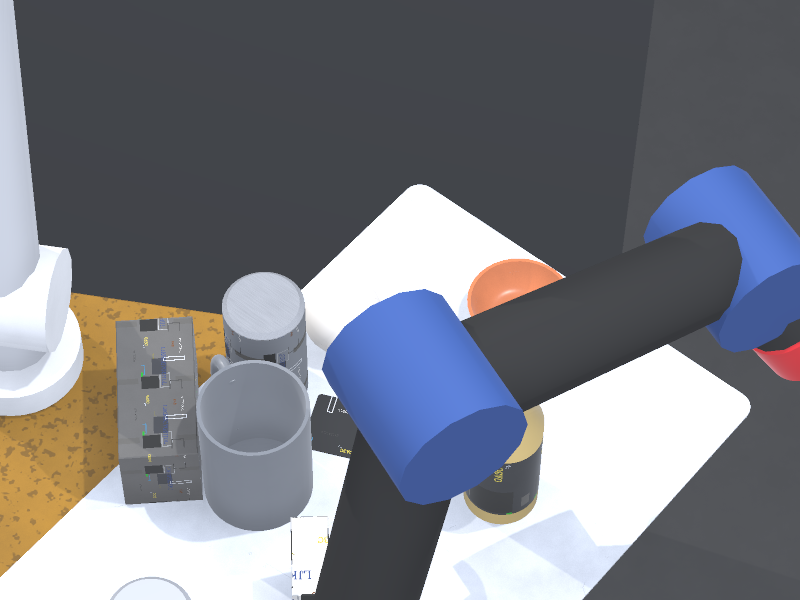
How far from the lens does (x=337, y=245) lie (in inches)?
107.57

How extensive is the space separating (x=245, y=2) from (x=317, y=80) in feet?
0.389

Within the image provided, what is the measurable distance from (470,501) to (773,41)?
1576 millimetres

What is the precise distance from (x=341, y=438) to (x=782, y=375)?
0.449 metres

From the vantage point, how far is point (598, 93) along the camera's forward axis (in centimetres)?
246.3

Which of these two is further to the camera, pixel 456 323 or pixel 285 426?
pixel 285 426

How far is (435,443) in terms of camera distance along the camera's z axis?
150.0 centimetres

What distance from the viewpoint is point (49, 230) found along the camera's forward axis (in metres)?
2.800

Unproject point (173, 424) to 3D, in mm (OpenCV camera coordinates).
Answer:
(-179, 98, 2086)

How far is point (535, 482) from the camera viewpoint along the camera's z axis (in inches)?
82.42

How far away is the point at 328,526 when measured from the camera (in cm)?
203.3

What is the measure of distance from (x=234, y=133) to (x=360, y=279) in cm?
46.2

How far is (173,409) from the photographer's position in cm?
209.4

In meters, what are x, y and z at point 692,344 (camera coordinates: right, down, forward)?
(0.361, 0.055, 3.257)

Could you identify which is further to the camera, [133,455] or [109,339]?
[109,339]

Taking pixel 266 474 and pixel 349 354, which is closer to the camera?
pixel 349 354

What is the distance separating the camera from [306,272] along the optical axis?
2782 mm
